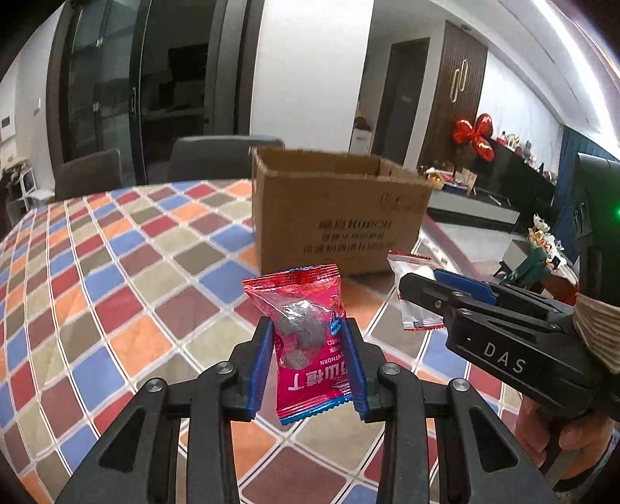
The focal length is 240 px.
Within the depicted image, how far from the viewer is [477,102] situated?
1.671 meters

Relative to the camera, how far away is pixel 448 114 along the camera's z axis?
1803mm

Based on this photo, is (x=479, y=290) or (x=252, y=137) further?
(x=252, y=137)

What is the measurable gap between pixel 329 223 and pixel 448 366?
0.777 feet

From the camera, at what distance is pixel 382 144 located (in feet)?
10.014

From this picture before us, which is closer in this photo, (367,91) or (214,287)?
(214,287)

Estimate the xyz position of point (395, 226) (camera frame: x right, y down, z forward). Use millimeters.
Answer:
(120, -51, 307)

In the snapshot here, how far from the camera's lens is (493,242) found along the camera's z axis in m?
2.195

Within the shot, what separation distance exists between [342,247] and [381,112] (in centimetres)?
342.8

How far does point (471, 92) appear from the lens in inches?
62.60

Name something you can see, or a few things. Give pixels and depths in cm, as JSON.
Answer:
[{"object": "table", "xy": [116, 271], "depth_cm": 29.3}, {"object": "cardboard box", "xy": [341, 209], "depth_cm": 27.0}, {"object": "red snack", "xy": [305, 341], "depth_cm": 11.0}]

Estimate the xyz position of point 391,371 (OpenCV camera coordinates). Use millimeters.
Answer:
(29, 37, 72)

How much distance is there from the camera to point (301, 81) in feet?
3.308

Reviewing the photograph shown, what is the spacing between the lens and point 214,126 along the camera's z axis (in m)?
1.286

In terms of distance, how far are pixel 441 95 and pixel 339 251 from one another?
2525mm

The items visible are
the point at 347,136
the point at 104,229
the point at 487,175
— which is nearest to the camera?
the point at 104,229

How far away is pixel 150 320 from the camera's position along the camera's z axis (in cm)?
24.5

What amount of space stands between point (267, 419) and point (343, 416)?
73 millimetres
